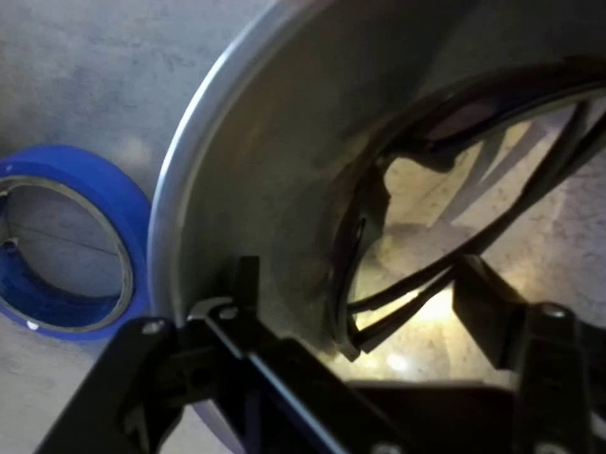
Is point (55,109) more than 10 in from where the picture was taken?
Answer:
No.
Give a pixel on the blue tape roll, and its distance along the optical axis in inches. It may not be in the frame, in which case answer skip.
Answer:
(115,183), 7.9 in
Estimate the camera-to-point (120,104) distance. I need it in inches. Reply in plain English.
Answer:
The camera sees point (120,104) at a depth of 7.7 in.
